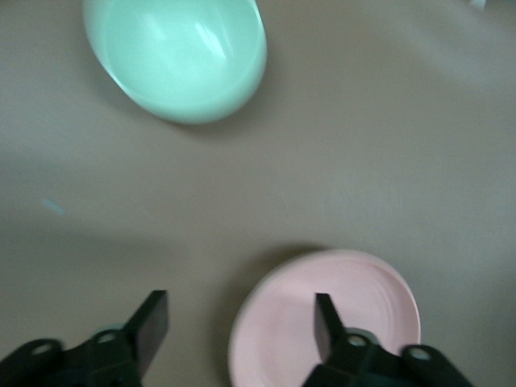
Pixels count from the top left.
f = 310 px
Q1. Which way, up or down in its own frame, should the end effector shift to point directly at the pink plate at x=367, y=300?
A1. down

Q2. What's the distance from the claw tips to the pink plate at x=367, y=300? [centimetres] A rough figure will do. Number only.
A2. 20

